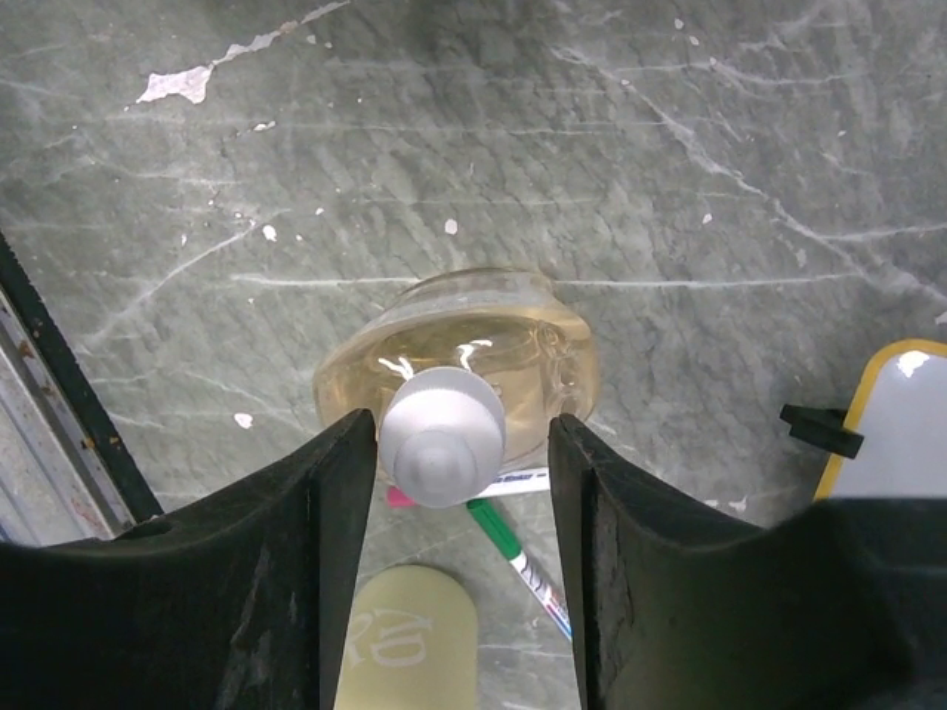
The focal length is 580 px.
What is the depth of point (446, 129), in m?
0.289
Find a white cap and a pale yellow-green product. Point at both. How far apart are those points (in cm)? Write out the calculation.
White cap: pixel (441, 437), depth: about 13.0 cm
Pale yellow-green product: pixel (409, 658), depth: about 27.2 cm
Difference across the image: about 12.8 cm
Depth difference = 27.2 - 13.0 = 14.2 cm
Total distance = sqrt(difference across the image^2 + depth difference^2) = sqrt(12.8^2 + 14.2^2) = 19.1 cm
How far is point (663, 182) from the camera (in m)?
0.293
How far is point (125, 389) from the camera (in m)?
0.325
